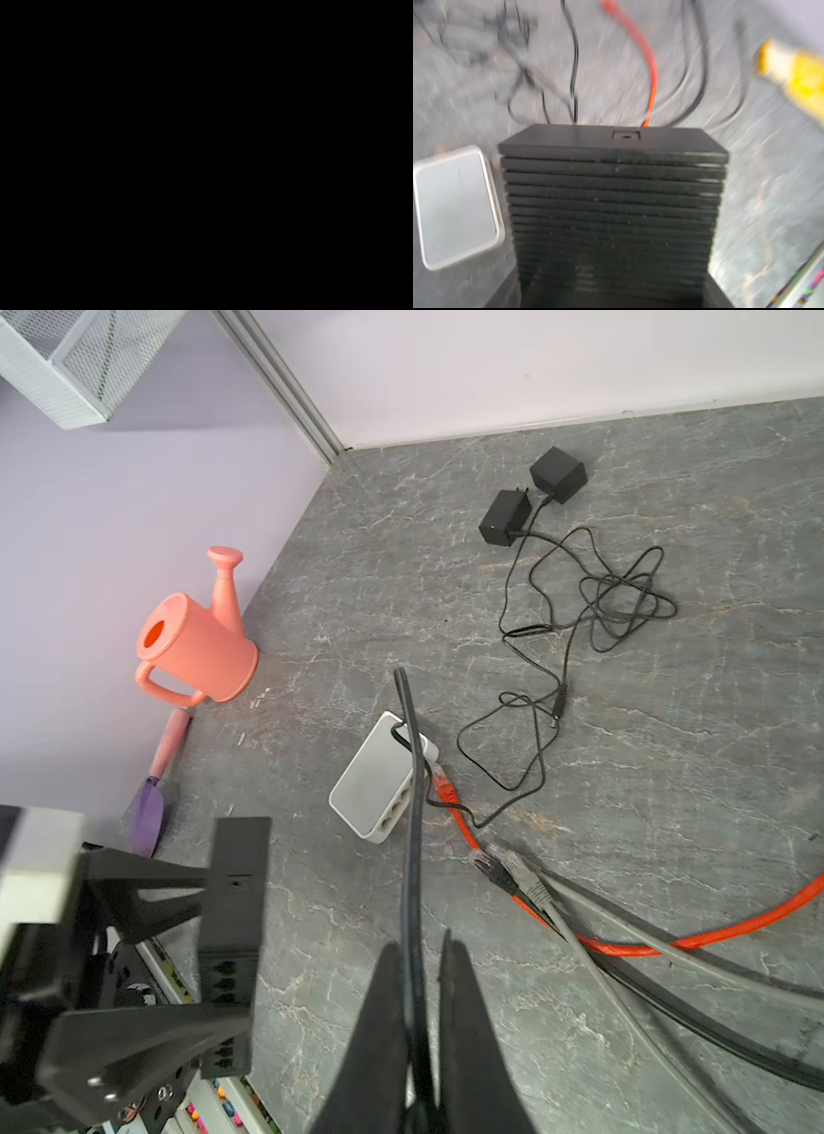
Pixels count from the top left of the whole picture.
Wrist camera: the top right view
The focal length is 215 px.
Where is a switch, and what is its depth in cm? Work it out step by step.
Location: (455, 205)
Edge pixels: (442, 154), (467, 259)
Span in pixels = sqrt((467 - 442)^2 + (259 - 154)^2) = 108 px
Actual span: about 11.0 cm
Distance = focal length * actual span / span in pixels = 215 * 11.0 / 108 = 21.9 cm
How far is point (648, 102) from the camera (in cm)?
33.0
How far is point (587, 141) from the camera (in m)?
0.061
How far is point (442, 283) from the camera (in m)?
0.215
